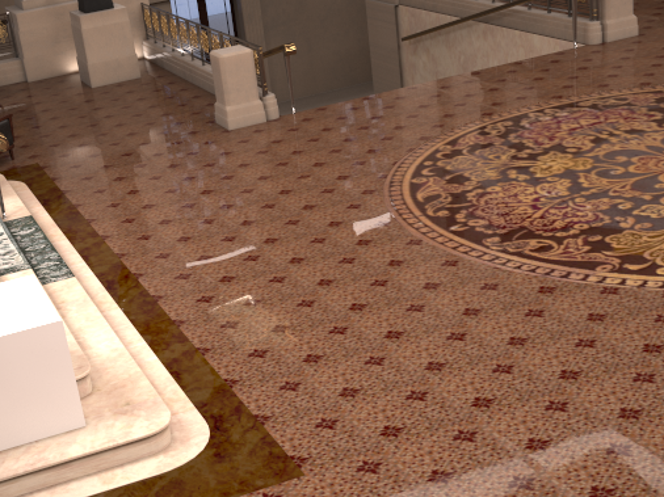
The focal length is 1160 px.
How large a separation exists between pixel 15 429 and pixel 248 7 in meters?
19.5

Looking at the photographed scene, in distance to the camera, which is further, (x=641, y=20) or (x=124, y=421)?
(x=641, y=20)

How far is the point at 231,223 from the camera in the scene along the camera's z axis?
9.80 m

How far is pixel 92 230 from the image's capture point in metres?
10.1

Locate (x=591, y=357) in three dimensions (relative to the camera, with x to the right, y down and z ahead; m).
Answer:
(1.51, 0.64, 6.87)

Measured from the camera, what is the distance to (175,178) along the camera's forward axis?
441 inches

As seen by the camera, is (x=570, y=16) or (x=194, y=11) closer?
(x=570, y=16)

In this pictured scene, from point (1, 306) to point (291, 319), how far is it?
2.12 m

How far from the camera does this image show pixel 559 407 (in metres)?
6.36

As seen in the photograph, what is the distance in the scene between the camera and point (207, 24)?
978 inches

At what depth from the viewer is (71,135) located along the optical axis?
13326 mm

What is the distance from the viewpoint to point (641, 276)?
789 cm

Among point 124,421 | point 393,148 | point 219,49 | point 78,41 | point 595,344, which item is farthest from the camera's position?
point 78,41

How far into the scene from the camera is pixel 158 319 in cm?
807

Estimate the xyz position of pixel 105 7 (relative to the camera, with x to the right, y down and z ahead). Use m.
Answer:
(-3.05, -3.24, 15.58)

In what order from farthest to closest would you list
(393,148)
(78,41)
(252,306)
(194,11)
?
(194,11), (78,41), (393,148), (252,306)

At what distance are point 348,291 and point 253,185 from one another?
9.30ft

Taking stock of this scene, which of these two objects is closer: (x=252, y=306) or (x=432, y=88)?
(x=252, y=306)

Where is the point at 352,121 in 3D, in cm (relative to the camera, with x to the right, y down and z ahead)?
(20, -134, 1243)

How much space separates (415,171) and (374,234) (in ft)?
5.19

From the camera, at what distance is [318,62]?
86.5 feet

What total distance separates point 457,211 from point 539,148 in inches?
66.5

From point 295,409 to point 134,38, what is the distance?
11477 millimetres
